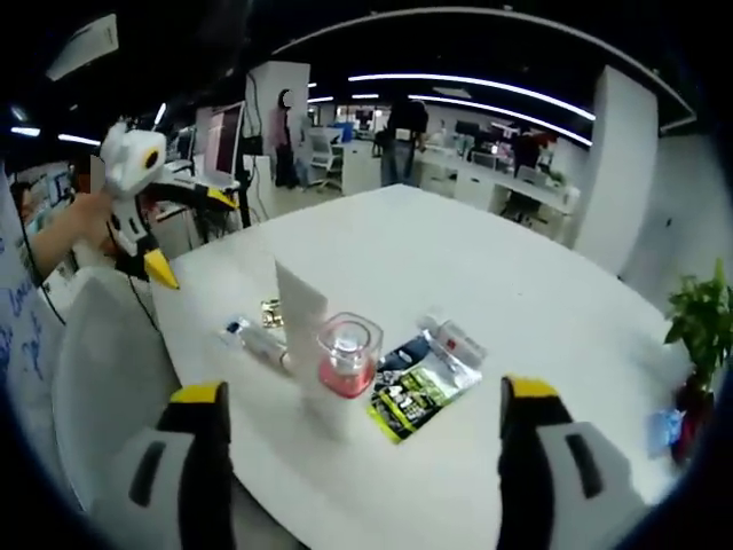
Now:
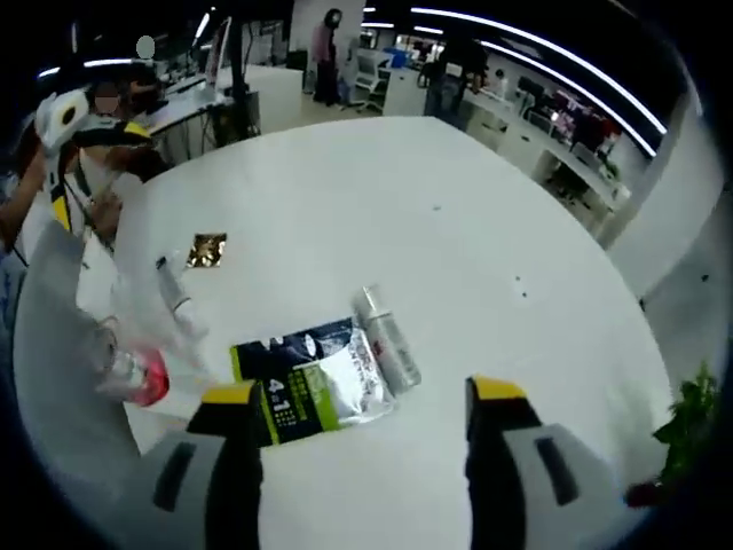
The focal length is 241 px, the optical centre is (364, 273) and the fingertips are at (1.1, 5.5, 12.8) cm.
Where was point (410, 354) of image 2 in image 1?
[473, 340]
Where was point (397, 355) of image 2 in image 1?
[466, 343]
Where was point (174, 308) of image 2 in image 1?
[280, 356]
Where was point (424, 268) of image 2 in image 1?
[451, 293]
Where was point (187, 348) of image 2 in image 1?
[299, 389]
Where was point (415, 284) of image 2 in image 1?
[450, 304]
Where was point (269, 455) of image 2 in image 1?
[411, 445]
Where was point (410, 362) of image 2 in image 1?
[475, 344]
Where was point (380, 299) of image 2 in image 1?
[439, 314]
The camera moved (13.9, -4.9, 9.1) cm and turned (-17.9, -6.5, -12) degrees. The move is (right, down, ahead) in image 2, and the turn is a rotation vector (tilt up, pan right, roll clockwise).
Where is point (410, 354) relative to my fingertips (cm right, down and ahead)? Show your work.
Same point in image 1: (473, 340)
Lens distortion: too large to triangulate
Depth ≈ 23.3 cm
Right of the camera ≈ 4.7 cm
Down from the camera ≈ 8.3 cm
Offset = (right, down, depth) - fingertips = (4.7, 8.3, 23.3) - (1.1, 5.5, 12.8) = (3.6, 2.8, 10.5) cm
Between the fingers? no
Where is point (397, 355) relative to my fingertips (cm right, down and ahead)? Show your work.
Same point in image 1: (466, 343)
Lens distortion: too large to triangulate
Depth ≈ 22.8 cm
Right of the camera ≈ 3.3 cm
Down from the camera ≈ 8.2 cm
Offset = (right, down, depth) - fingertips = (3.3, 8.2, 22.8) - (1.1, 5.5, 12.8) = (2.2, 2.7, 10.0) cm
Between the fingers? no
